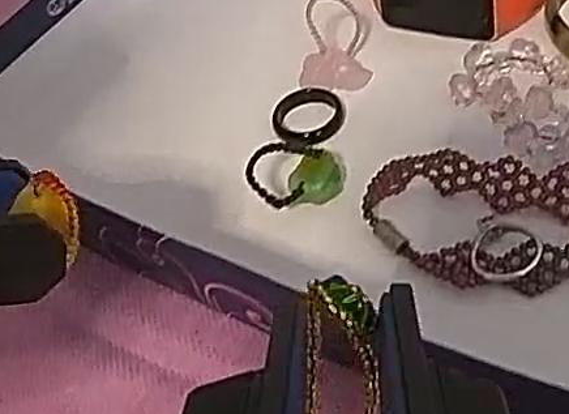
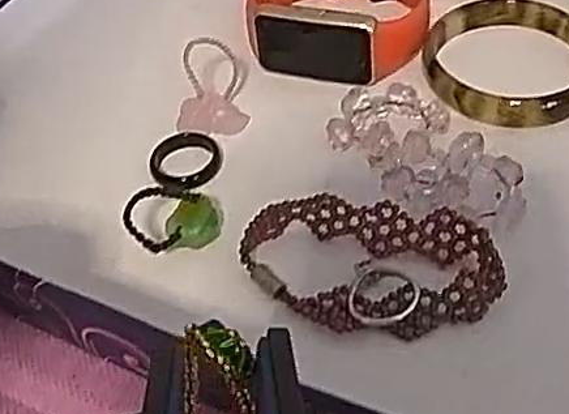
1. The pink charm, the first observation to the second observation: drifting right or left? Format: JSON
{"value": "left"}
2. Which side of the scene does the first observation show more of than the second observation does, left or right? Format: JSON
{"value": "left"}
